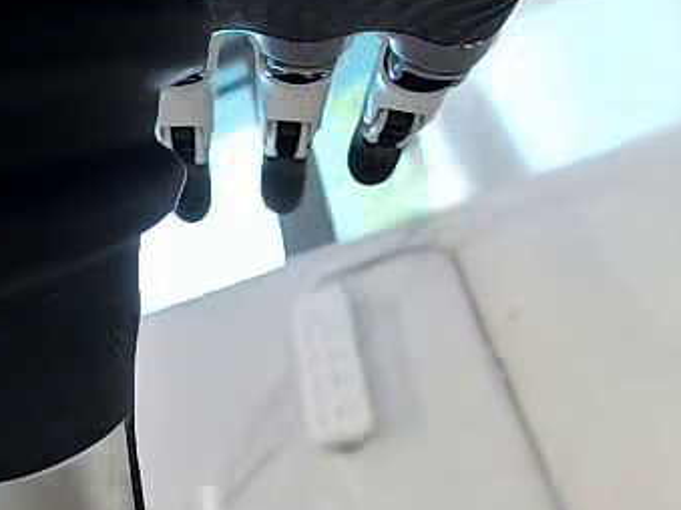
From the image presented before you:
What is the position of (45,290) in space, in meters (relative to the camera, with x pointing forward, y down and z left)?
(0.058, 0.003, 0.030)

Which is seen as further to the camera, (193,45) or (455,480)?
(455,480)

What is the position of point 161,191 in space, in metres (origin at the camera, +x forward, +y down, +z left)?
(0.066, -0.007, 0.019)

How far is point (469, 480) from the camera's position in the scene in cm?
59.5

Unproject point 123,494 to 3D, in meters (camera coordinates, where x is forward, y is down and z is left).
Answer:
(0.073, 0.031, 0.028)

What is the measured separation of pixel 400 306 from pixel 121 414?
26.89 inches

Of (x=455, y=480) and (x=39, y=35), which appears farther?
(x=455, y=480)

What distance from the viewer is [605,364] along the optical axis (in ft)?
2.10

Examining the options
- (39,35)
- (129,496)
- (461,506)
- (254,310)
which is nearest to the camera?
(39,35)

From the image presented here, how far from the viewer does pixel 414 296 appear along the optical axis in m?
0.75

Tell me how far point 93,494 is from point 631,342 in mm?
657

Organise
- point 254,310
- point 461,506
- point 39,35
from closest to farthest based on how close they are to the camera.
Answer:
1. point 39,35
2. point 461,506
3. point 254,310

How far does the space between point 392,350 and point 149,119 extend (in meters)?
0.66

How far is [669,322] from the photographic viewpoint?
25.68 inches

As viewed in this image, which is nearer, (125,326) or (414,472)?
(125,326)

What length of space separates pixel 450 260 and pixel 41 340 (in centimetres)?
72.8

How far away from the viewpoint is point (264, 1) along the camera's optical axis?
0.318ft

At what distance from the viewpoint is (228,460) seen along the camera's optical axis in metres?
0.65

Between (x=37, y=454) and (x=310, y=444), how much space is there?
613 mm

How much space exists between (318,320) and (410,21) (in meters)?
0.65

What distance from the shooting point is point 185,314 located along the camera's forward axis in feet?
2.66

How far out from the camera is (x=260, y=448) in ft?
2.15

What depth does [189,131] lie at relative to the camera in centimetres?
16.1
